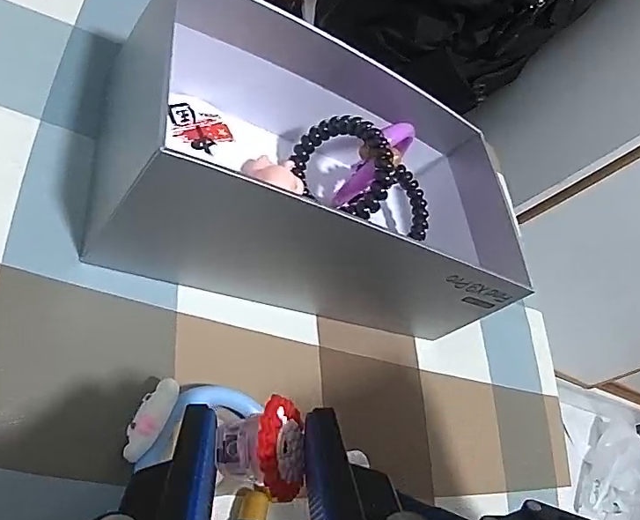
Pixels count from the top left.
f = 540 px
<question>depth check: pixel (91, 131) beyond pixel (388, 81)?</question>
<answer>no</answer>
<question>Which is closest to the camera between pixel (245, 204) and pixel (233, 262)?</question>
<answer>pixel (245, 204)</answer>
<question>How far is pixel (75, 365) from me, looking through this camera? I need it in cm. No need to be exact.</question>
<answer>15 centimetres</answer>
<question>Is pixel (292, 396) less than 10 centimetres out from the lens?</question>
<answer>no</answer>
